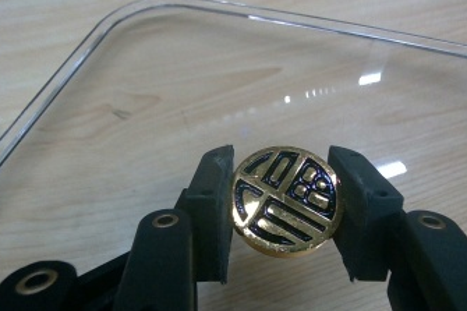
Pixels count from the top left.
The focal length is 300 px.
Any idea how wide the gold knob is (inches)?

1.2

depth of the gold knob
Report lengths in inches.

3.4

